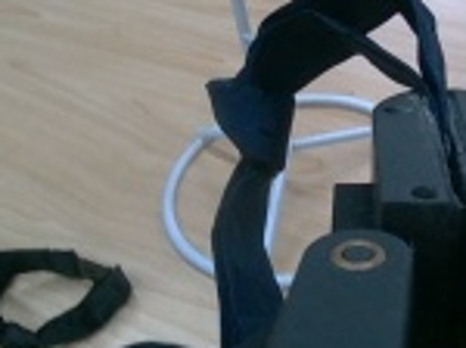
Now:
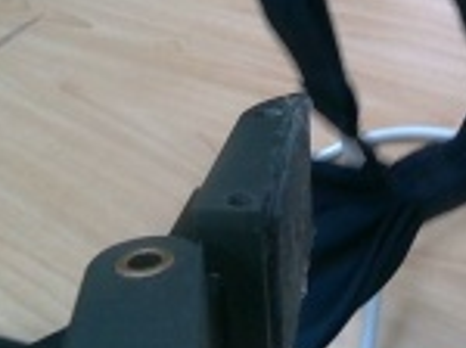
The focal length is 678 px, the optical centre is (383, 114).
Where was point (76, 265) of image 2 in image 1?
[19, 200]
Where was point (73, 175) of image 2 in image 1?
[18, 131]
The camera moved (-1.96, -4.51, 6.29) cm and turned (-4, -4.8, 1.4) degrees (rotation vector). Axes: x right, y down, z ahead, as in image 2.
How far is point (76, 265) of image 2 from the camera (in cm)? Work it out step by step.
Same point in image 1: (19, 200)
Lens distortion: small
Corrected for the turn = (19, 200) rotated by (4, 4.8, -1.4) degrees = (93, 158)
Parallax in y = 158 − 265 = -107 px
Pixels from centre = 158 − 114 = 44 px
Depth = (focal length × move down − pixels from centre × move ahead) / parallax = (678 × (-4.51) − 44 × 6.29) / (-107) = (-3057.78 − 276.76) / (-107) = -3334.54 / (-107) = 31.2 cm
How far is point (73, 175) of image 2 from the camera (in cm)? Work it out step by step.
Same point in image 1: (18, 131)
Lens distortion: small
Corrected for the turn = (18, 131) rotated by (4, 4.8, -1.4) degrees = (88, 92)
Parallax in y = 92 − 175 = -83 px
Pixels from centre = 92 − 114 = -22 px
Depth = (focal length × move down − pixels from centre × move ahead) / parallax = (678 × (-4.51) − (-22) × 6.29) / (-83) = (-3057.78 − (-138.38)) / (-83) = -2919.4 / (-83) = 35.2 cm
